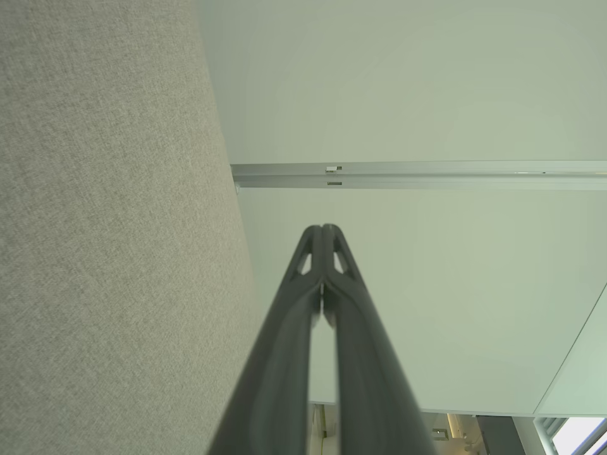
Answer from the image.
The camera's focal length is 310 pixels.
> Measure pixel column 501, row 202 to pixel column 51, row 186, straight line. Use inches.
Roughly 30.5 in in a straight line.
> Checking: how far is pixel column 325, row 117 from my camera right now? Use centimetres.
Roughly 62.1 cm from the viewpoint.
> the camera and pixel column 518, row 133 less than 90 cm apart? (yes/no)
Yes
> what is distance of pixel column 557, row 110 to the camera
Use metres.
It's roughly 0.565 m from the lens.
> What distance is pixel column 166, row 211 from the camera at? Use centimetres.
Estimated at 24.9 cm.
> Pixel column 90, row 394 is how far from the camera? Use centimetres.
Depth: 17.8 cm.
